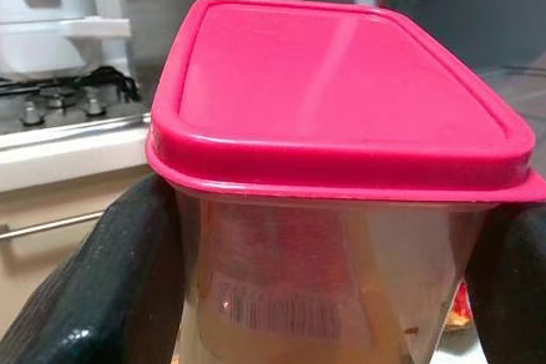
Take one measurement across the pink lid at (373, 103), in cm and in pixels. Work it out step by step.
True span ≈ 6.3 cm
Endpoints: (157, 90), (515, 113)
Apparent span = √((515 − 157)² + (113 − 90)²) = 359 px
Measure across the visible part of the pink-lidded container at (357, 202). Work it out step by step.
True span ≈ 5.3 cm
Endpoints: (180, 202), (521, 202)
Apparent span = 521 − 180 = 341 px
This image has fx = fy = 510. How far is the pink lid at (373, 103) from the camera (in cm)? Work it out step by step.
Distance from the camera = focal length × true span ÷ apparent span = 510 × 6.3 ÷ 359 = 8.9 cm
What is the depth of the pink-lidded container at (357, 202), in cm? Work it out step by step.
Distance from the camera = focal length × true span ÷ apparent span = 510 × 5.3 ÷ 341 = 7.9 cm
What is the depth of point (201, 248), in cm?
8.6
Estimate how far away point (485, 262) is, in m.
0.087
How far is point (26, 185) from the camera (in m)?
0.604
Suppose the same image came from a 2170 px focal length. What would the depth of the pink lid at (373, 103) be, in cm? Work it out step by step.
Distance from the camera = focal length × true span ÷ apparent span = 2170 × 6.3 ÷ 359 = 38.1 cm
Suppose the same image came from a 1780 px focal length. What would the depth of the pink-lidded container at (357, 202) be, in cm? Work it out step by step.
Distance from the camera = focal length × true span ÷ apparent span = 1780 × 5.3 ÷ 341 = 27.7 cm
